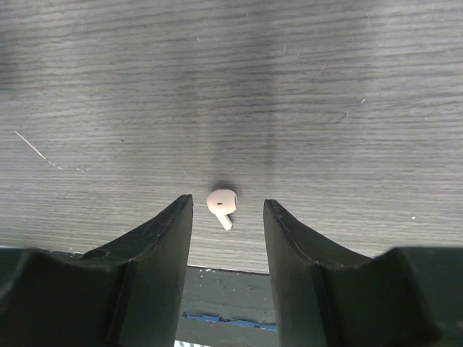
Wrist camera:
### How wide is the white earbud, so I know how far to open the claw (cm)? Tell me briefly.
The white earbud: about 1.5 centimeters.

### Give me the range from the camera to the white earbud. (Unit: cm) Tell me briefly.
Maybe 16.4 centimeters.

